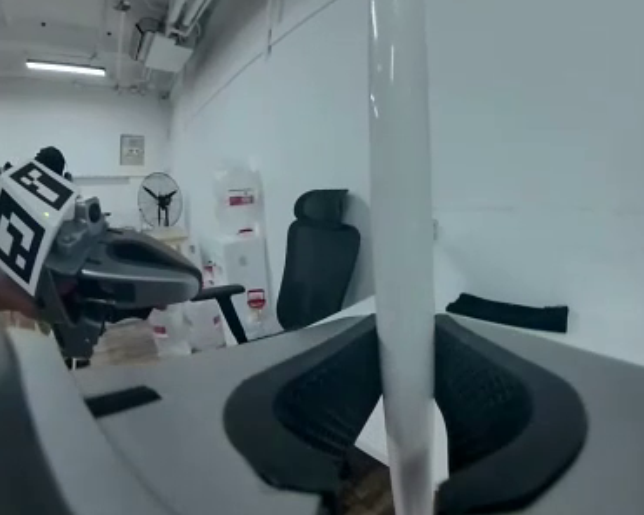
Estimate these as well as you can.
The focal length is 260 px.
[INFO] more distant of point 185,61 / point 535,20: point 185,61
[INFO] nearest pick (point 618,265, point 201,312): point 618,265
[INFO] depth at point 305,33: 118.9 cm
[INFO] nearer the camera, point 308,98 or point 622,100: point 622,100
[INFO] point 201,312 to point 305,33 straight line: 200.9 cm
